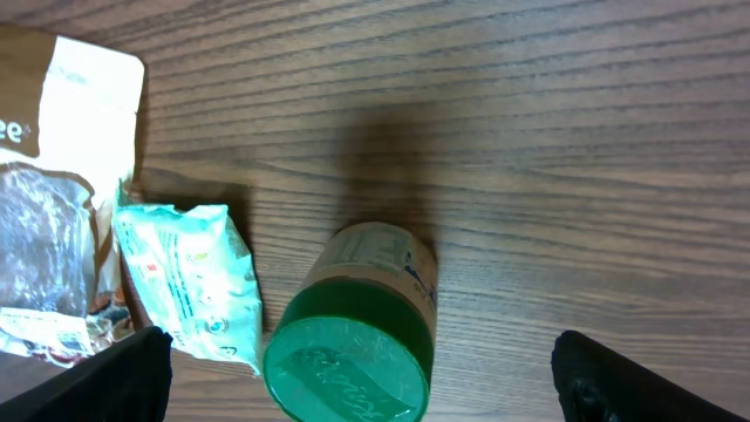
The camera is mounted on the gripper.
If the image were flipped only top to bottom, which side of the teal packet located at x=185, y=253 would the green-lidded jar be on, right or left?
right
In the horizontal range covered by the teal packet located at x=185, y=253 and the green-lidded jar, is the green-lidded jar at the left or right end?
right
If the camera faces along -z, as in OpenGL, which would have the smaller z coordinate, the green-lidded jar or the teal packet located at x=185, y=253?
the teal packet
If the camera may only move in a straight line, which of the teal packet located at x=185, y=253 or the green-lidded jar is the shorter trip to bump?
the green-lidded jar
